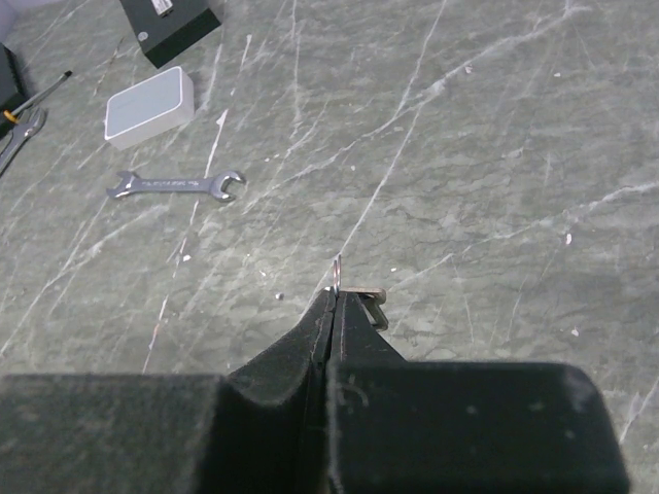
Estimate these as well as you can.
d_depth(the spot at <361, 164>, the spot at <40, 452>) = 37.0 cm
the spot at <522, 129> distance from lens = 35.8 cm
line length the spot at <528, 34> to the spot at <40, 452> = 46.5 cm
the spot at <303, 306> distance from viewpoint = 36.5 cm
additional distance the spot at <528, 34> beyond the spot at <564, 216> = 7.8 cm
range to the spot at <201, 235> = 43.7 cm
